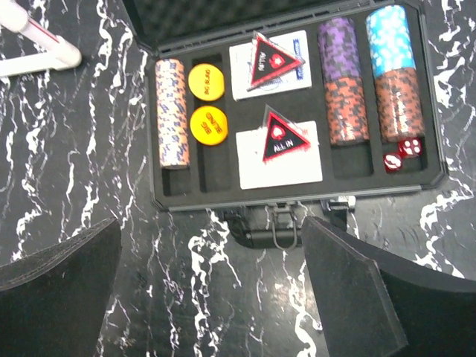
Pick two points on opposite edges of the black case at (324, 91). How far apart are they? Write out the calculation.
Physical size ≈ 32.8 cm
Edges: (148, 106), (432, 82)
Apparent size = √((432 - 148)² + (106 - 82)²) = 285 px
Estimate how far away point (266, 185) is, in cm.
36.5
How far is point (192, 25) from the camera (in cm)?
41.3
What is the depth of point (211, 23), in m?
0.407
